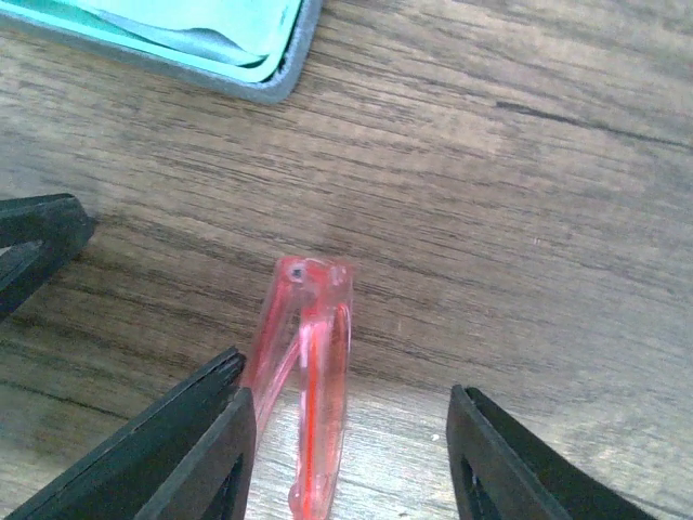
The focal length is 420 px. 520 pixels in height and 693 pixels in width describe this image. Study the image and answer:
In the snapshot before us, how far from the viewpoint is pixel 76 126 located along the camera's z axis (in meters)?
0.13

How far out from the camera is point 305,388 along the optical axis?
12.9cm

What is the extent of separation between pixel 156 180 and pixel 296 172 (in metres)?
0.04

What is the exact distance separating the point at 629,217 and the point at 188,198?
132 mm

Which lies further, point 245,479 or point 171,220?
point 171,220

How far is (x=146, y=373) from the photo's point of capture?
5.24 inches

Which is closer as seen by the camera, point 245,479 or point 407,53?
point 245,479

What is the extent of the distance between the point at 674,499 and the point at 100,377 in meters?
0.18

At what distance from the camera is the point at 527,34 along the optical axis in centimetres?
12.1

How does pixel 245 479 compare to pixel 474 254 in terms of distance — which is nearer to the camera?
pixel 245 479

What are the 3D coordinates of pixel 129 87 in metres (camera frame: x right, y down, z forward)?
(-0.066, -0.053, 0.128)

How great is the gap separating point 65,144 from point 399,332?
119mm

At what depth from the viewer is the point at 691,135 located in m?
0.12

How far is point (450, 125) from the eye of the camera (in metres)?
0.12

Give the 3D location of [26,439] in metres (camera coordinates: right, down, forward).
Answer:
(-0.104, 0.059, 0.136)

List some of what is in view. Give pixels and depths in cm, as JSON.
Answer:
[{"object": "sunglasses", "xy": [311, 378], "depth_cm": 12.8}]

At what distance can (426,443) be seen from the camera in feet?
0.43

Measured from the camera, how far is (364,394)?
0.13 m
